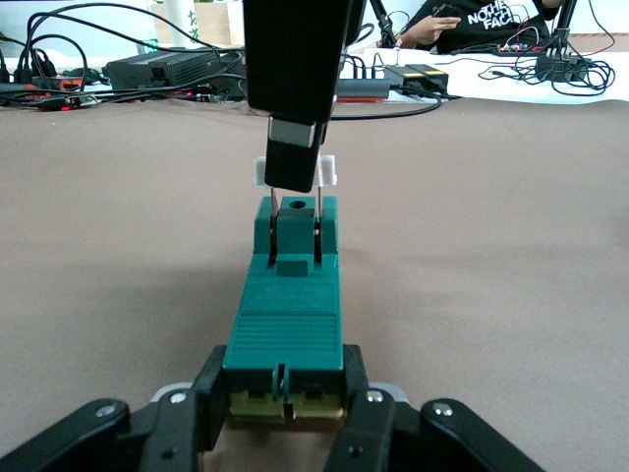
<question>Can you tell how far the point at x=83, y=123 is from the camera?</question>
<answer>52.5 centimeters</answer>
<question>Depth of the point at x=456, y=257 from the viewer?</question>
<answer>23.9 centimeters</answer>
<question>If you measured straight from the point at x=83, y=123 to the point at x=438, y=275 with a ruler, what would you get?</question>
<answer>53.1 centimeters</answer>
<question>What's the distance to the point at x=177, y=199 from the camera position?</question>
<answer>31.7 centimeters</answer>
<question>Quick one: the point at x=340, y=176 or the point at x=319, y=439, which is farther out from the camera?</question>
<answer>the point at x=340, y=176</answer>
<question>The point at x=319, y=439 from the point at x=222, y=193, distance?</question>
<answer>23.1 centimeters</answer>
